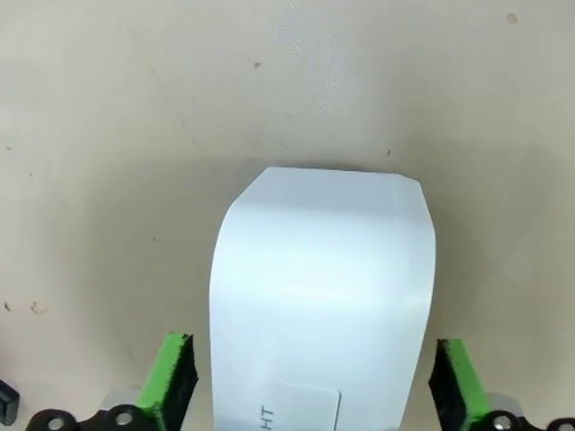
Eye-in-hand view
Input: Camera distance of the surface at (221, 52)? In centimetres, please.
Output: 14.5 centimetres.
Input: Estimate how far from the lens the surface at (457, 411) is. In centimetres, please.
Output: 11.8 centimetres.
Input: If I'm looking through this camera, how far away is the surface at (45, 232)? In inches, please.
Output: 7.1 inches.
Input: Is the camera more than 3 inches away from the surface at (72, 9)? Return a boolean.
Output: True
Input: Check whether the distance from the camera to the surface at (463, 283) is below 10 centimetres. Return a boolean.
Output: False
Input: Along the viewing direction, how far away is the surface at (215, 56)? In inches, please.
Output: 5.8 inches.
